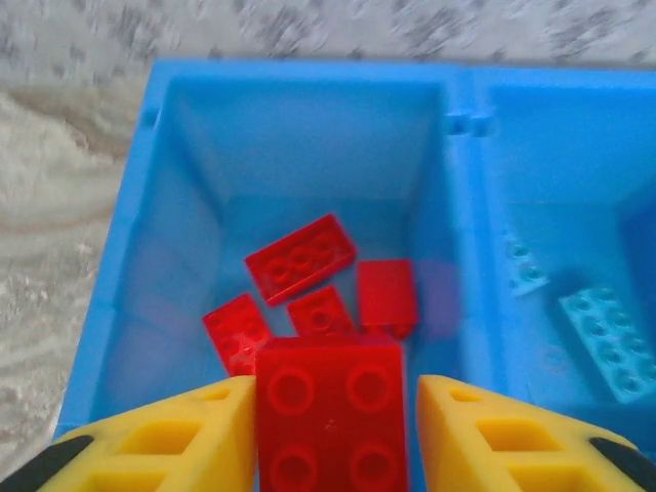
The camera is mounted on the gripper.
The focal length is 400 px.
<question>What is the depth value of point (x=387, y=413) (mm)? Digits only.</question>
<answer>80</answer>
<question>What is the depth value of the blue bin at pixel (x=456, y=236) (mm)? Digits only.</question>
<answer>162</answer>
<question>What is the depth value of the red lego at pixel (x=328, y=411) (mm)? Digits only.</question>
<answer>80</answer>
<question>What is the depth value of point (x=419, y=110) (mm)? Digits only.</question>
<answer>205</answer>
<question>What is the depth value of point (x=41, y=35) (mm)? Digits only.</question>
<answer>315</answer>
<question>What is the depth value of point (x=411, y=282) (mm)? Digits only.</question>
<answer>233</answer>
